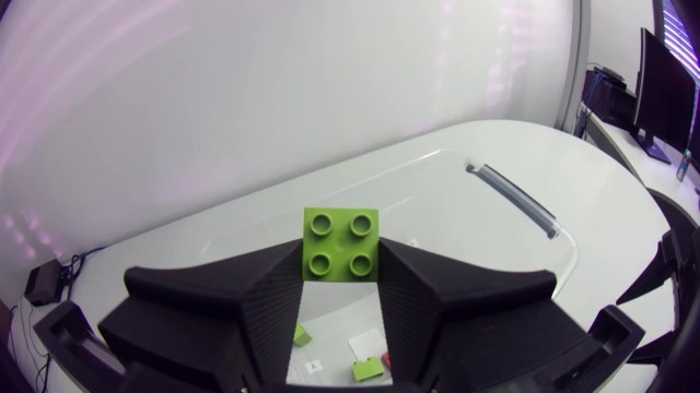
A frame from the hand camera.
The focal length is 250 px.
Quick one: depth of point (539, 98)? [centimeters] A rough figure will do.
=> ~85 cm.
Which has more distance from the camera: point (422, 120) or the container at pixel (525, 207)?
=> Point (422, 120).
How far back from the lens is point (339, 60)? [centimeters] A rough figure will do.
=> ~45 cm.
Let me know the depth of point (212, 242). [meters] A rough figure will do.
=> ~0.18 m.
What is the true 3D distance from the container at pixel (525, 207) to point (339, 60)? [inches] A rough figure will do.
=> ~16 in.
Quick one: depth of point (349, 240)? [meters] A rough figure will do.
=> ~0.10 m.
